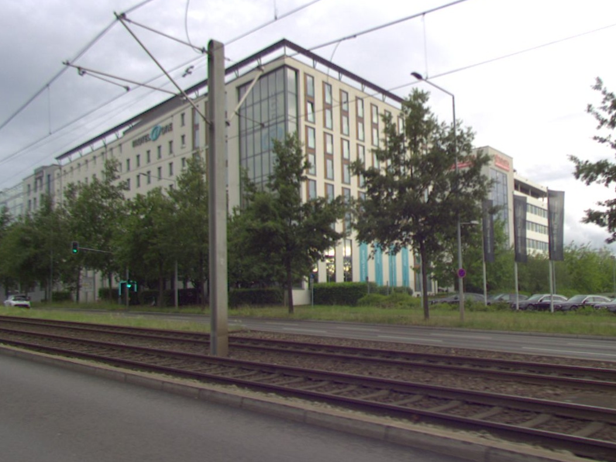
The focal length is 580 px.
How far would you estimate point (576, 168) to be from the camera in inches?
900

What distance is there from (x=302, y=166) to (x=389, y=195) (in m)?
11.3

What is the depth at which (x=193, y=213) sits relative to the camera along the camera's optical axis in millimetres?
47759

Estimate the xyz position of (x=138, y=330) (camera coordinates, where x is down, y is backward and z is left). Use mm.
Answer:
(3703, -22974, 6328)

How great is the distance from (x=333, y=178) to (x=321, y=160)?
2.40m

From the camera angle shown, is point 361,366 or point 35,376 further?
point 361,366

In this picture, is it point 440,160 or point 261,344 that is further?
point 440,160

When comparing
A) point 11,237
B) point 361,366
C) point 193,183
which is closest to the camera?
point 361,366

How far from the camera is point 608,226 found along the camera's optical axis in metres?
21.8

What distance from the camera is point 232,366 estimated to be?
11749 millimetres

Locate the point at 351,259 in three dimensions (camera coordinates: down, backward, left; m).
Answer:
(3.06, -64.63, -4.97)

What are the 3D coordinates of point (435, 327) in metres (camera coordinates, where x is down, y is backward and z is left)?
(4.51, -27.45, -6.16)

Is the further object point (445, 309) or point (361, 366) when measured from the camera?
point (445, 309)

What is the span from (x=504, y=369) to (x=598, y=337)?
1193cm

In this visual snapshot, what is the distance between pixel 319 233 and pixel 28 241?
57.7m

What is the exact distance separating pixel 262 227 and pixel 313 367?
1019 inches

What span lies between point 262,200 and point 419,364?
2487cm

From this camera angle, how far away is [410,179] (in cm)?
3132

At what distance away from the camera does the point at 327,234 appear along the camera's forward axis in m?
37.3

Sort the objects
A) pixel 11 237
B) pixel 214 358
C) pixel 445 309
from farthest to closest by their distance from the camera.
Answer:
pixel 11 237 > pixel 445 309 > pixel 214 358

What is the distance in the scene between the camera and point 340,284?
62693mm

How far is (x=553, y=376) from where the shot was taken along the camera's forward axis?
32.3 ft

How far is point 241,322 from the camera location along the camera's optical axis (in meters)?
36.3
